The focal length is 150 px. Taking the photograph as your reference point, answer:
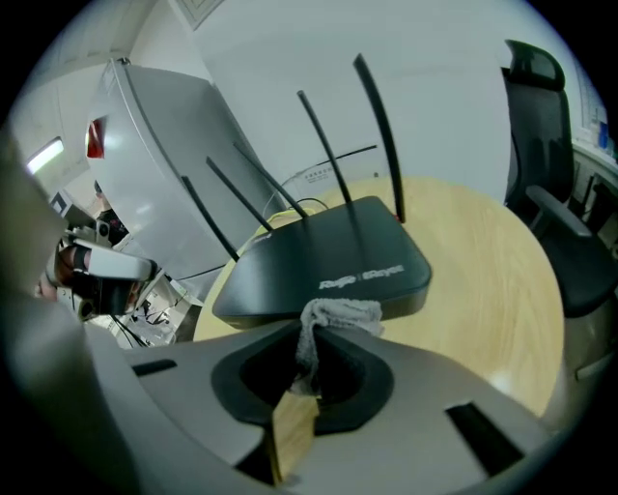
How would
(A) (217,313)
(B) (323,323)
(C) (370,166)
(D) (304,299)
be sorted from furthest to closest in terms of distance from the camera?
(C) (370,166)
(A) (217,313)
(D) (304,299)
(B) (323,323)

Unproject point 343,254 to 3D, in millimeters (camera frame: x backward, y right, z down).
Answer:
(-144, 35, 10)

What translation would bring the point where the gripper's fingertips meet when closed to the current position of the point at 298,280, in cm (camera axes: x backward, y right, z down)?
(-3.7, -0.3, -1.7)

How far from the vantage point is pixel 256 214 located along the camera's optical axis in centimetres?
27.5

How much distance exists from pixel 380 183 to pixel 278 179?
383mm

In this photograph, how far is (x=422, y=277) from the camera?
0.09m

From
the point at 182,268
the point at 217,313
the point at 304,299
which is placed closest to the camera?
the point at 304,299

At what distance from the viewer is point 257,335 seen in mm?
74

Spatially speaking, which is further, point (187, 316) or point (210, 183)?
point (187, 316)

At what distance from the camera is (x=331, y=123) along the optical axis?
366 millimetres

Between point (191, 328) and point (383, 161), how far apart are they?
3.630ft

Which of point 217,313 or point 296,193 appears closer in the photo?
point 217,313

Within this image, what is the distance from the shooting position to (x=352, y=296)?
0.10 m

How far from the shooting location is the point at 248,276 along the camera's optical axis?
19.0 centimetres

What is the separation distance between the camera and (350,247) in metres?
0.15

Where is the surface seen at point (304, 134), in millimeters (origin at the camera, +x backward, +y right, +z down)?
(-411, -12, -360)

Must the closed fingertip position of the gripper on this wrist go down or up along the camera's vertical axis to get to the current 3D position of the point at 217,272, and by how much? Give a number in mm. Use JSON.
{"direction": "down", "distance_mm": 46}

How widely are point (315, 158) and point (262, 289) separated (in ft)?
1.52

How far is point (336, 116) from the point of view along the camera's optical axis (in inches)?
13.73

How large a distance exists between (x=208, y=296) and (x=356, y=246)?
335mm

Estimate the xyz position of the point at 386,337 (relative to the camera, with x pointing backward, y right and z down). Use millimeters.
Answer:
(-104, 67, 80)

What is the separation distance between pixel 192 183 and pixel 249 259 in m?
0.36

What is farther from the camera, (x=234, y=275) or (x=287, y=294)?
(x=234, y=275)

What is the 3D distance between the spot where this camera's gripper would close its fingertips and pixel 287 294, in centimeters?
3.3

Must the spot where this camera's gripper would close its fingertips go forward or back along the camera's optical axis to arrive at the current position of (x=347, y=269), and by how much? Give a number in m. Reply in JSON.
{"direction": "forward", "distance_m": 0.021}

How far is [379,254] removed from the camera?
12.3cm

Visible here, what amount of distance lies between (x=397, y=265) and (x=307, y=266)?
8.7cm
